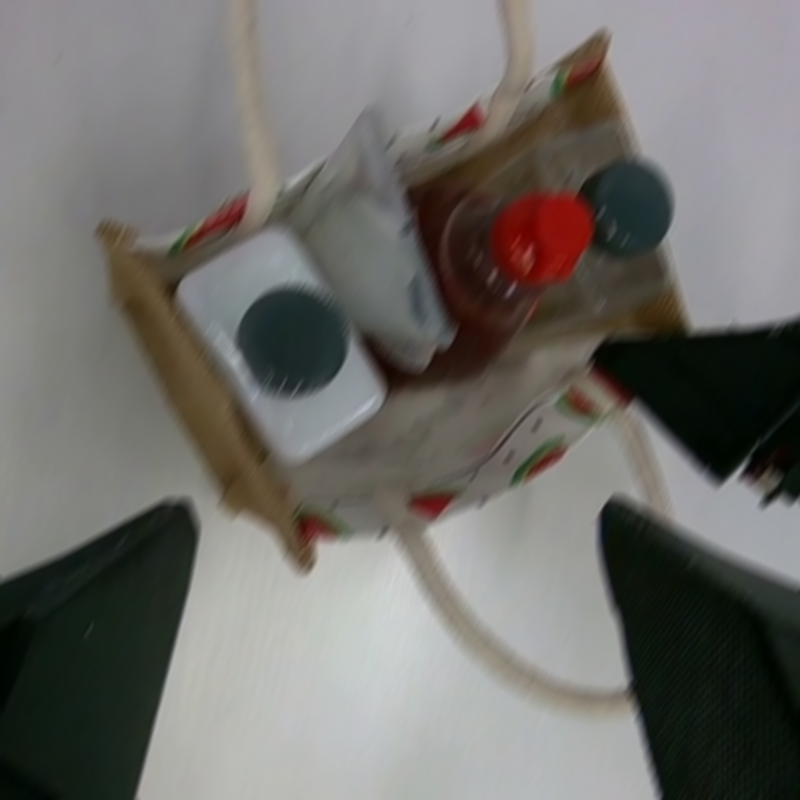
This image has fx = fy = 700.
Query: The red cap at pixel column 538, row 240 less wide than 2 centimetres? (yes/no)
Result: No
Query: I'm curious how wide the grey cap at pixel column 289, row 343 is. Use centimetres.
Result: 3.5 centimetres
